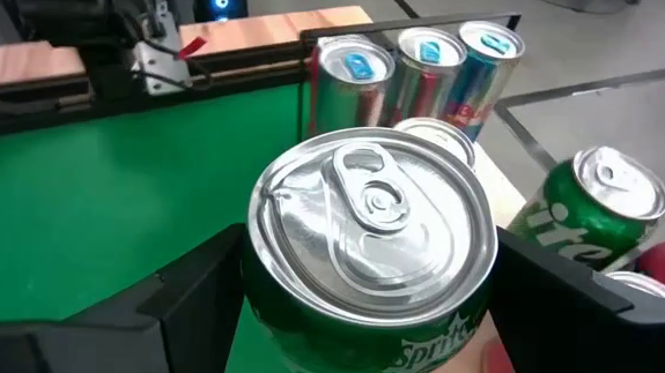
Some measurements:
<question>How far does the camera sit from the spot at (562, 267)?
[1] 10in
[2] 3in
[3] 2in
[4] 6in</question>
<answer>2</answer>
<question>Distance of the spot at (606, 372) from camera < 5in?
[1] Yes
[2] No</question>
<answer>1</answer>
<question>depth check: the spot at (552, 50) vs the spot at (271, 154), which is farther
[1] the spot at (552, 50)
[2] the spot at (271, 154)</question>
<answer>1</answer>
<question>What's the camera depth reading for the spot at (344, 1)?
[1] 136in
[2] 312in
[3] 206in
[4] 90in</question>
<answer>4</answer>
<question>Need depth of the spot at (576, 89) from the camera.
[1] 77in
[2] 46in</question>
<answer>1</answer>
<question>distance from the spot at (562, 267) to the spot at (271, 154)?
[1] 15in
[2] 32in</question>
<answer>1</answer>
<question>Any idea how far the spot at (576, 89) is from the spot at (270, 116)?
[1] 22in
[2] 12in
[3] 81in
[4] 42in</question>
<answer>3</answer>
